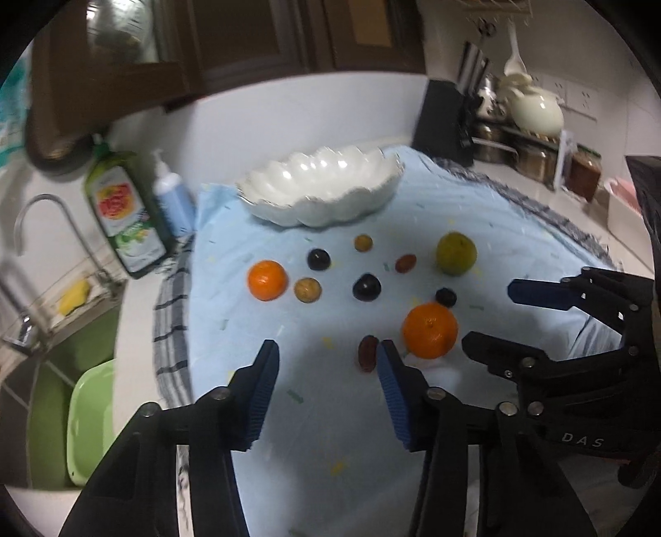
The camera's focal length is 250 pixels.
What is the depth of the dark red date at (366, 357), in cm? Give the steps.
Actual size ~ 3.1 cm
Edges: (365, 372), (369, 335)
Apparent size = sqrt((369 - 365)**2 + (372 - 335)**2) = 37 px
Depth = focal length * actual size / apparent size = 250 * 3.1 / 37 = 20.9 cm
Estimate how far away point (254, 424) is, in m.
0.07
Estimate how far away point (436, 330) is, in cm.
18.2
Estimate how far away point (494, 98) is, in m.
0.44
